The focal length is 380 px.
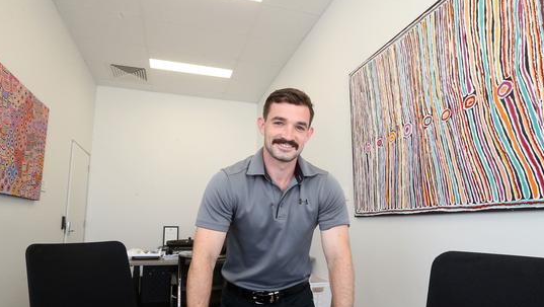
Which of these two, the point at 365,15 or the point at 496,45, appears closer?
the point at 496,45

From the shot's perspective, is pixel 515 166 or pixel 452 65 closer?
pixel 515 166

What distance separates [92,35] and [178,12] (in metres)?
1.03

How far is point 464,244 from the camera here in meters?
1.56

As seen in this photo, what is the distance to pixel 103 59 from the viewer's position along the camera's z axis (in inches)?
163

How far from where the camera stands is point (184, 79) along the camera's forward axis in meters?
4.72

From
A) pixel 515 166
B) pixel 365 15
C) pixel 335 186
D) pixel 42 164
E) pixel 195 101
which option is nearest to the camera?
pixel 515 166

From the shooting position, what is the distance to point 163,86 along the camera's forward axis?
196 inches

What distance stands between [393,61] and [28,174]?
101 inches

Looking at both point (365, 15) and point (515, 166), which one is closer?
point (515, 166)

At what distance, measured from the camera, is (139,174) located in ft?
16.1

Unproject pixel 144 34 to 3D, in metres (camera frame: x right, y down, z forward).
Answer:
(-1.22, -1.14, 3.60)

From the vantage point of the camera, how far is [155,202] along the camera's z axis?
4.91 meters

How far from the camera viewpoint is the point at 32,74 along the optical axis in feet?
8.93

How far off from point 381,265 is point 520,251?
3.11ft

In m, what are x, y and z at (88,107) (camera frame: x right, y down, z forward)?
(-2.20, -0.55, 4.53)

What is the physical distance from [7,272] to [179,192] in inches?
103

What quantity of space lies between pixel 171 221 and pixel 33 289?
364cm

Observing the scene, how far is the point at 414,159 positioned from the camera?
1876 millimetres

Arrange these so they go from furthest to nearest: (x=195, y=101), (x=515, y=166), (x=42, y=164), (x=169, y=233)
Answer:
(x=195, y=101), (x=169, y=233), (x=42, y=164), (x=515, y=166)

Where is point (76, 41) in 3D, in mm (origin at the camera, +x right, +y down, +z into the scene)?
(-1941, -1117, 3737)

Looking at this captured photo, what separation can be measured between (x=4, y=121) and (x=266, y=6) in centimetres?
205

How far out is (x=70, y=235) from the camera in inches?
155
